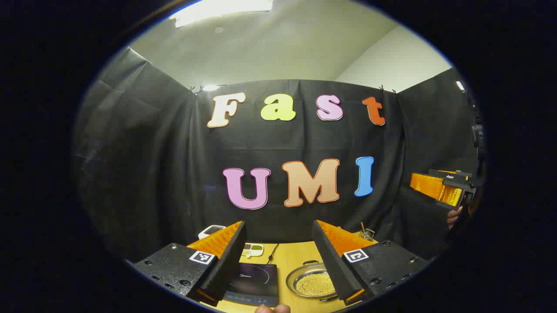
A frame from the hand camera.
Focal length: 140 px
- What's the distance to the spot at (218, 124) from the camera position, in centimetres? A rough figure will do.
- ~85 cm
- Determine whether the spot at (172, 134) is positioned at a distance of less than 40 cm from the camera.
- no
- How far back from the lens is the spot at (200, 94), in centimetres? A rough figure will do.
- ~91 cm
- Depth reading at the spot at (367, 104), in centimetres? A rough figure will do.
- ~79 cm
